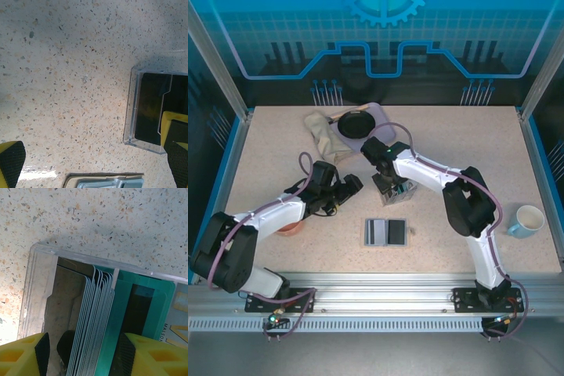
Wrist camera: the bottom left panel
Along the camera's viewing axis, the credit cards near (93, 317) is 0.08 m out.
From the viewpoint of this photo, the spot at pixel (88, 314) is 0.08 m away.
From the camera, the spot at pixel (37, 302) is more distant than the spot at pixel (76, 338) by 0.04 m.
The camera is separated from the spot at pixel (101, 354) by 0.09 m.
